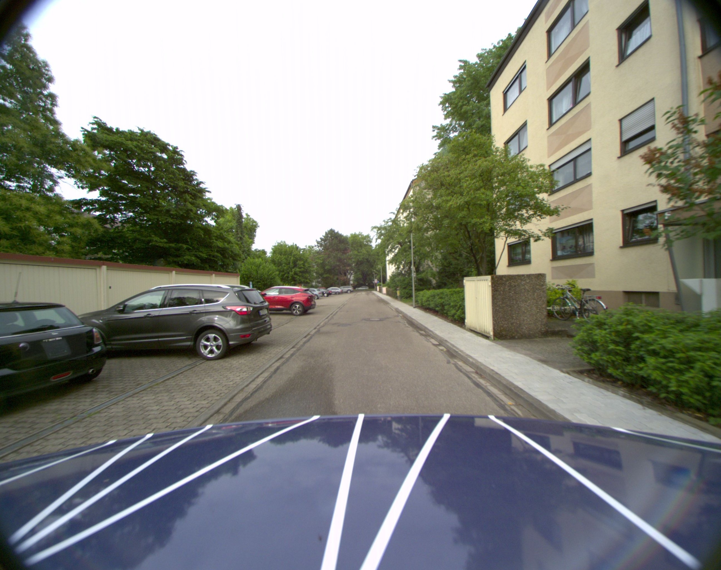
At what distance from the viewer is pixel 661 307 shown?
6679mm

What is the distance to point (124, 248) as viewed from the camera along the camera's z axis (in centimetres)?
1680

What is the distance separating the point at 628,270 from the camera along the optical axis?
7.49 m

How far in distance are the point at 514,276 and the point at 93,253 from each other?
22.2 m

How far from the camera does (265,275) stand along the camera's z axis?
32.8m

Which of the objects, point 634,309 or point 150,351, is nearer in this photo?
point 150,351

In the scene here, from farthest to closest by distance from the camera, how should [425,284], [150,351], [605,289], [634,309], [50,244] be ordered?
[425,284] > [50,244] > [605,289] > [634,309] > [150,351]

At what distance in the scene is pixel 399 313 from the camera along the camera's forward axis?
1421cm

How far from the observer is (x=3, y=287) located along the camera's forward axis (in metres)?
5.71

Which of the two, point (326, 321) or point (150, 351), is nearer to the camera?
point (150, 351)

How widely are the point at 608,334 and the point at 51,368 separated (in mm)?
7535

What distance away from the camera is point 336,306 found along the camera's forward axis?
20.3 metres

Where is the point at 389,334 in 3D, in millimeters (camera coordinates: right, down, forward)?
(912, 1560, 8434)

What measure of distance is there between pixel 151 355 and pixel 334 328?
5759 mm

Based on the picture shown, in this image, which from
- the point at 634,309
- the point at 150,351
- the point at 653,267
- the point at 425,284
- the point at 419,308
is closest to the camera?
the point at 150,351

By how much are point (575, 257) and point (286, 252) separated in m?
44.7

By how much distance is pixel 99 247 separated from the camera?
44.8 ft

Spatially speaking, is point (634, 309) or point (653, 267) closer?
point (653, 267)

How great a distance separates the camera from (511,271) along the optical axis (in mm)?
13417

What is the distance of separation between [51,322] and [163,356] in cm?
281

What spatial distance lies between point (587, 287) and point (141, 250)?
2450 centimetres

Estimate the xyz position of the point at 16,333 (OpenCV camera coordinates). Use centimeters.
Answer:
(-550, 73, 403)

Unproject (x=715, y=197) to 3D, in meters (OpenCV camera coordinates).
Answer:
(3.43, -0.88, 2.45)
